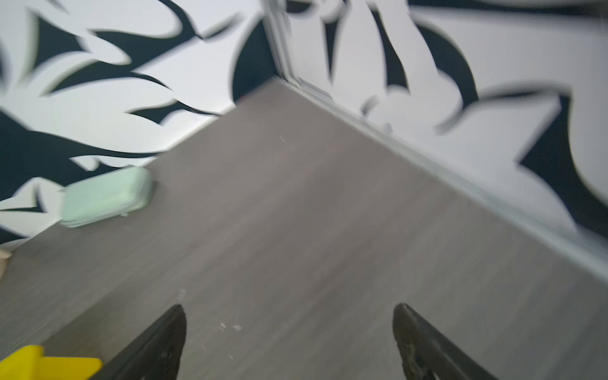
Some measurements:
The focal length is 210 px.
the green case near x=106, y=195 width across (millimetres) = 79
